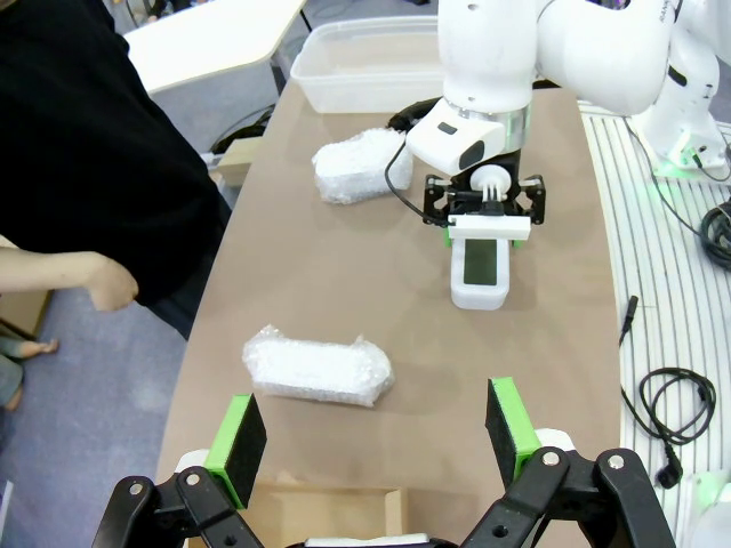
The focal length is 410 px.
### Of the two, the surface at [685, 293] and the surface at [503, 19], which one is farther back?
surface at [685, 293]

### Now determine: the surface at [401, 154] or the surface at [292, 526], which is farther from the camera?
surface at [401, 154]

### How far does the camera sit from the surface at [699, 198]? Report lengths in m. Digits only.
0.669

